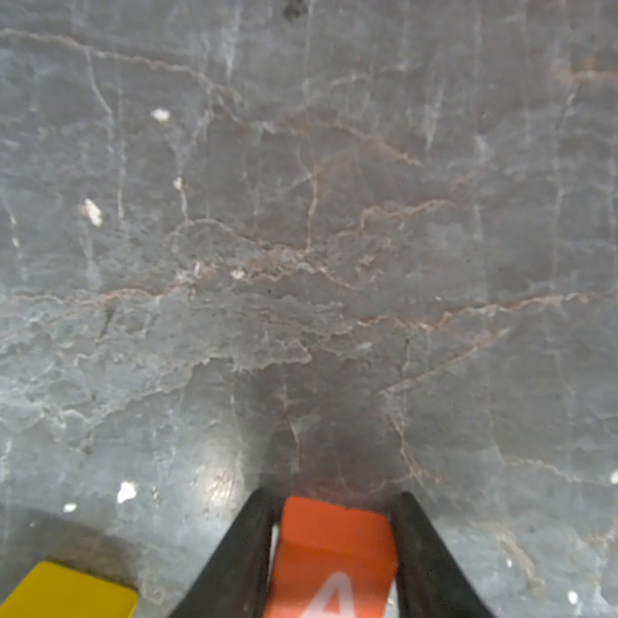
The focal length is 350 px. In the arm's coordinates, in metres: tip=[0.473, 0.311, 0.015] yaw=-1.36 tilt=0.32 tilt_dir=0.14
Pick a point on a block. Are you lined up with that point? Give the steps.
Block: at (334, 555)
Spot straight below the gripper: (339, 506)
Offset right in the image ≈ -0.001 m
Offset up in the image ≈ -0.001 m
Image right, in the arm's axes = (cos(yaw), sin(yaw)) = (cos(-1.36), sin(-1.36)) = (0.209, -0.978)
Image up, in the arm's axes = (-sin(yaw), cos(yaw)) = (0.978, 0.209)
Move = offset right × image right + offset up × image up = -0.001 × (0.209, -0.978) + (-0.001) × (0.978, 0.209) = (-0.001, 0.001) m
Target = tip + move = (0.473, 0.311) + (-0.001, 0.001) = (0.472, 0.312) m
Distance to move = √((-0.001)² + 0.001²) = 0.001 m
Lined up (within 0.02 m)? 0.001 < 0.02, so yes
